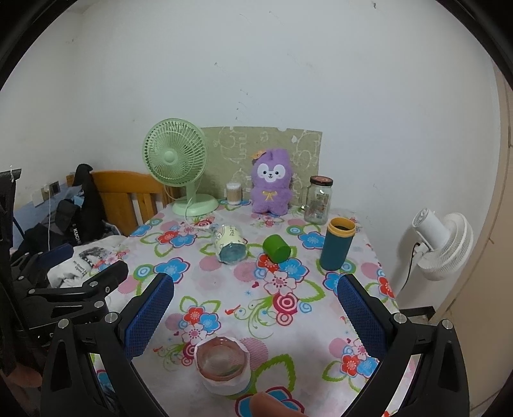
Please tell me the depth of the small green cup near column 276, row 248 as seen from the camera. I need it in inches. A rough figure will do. About 16 in from the camera.
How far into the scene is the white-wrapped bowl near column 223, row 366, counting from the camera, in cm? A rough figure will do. Close to 17 cm.
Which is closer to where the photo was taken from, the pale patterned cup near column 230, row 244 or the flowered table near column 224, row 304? The nearer one is the flowered table.
